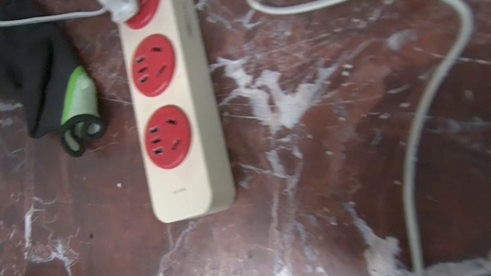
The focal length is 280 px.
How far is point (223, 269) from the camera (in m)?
0.189
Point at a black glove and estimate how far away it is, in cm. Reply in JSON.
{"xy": [33, 69], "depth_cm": 25.5}
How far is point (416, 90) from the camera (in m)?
0.141
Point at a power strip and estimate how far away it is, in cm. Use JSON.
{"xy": [175, 109], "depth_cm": 16.8}
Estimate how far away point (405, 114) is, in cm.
14.3
